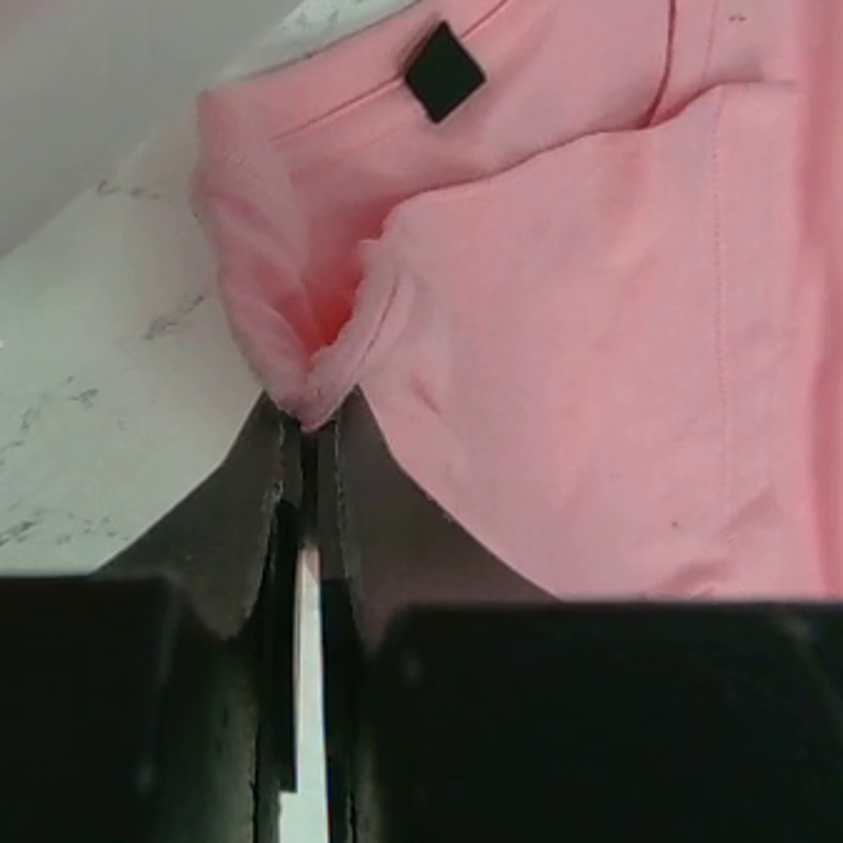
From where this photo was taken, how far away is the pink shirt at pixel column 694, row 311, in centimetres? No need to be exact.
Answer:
About 28cm.
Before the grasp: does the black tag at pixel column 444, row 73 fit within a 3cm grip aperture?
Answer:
Yes.
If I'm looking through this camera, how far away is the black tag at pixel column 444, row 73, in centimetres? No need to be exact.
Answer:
About 22cm.
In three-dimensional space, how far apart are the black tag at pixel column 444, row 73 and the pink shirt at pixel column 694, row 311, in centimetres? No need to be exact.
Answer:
About 12cm.
